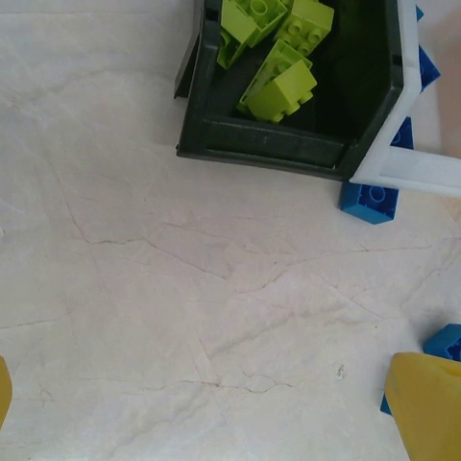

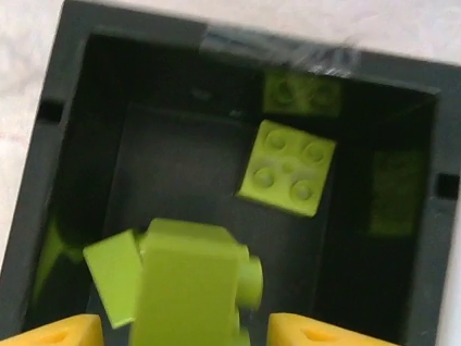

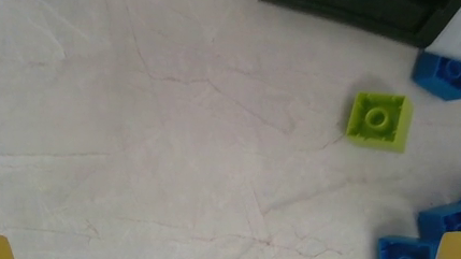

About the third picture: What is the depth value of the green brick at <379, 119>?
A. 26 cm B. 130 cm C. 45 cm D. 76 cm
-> A.
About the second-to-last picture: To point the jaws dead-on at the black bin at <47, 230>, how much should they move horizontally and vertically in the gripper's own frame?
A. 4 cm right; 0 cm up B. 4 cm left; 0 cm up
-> B.
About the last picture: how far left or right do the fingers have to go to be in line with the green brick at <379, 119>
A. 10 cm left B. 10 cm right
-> B.
